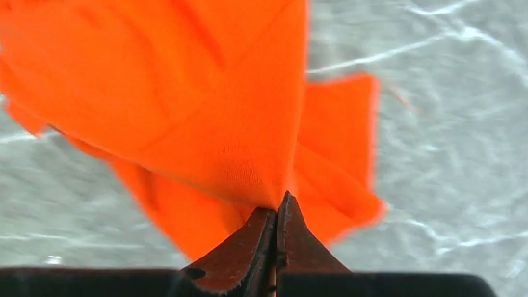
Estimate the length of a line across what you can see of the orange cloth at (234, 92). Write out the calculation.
Real size: about 24.0 cm
Edges: (2, 92), (375, 92)
Apparent size = 375 - 2 = 373 px
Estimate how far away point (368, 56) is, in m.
0.292
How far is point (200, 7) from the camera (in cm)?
21.0
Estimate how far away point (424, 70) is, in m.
0.317
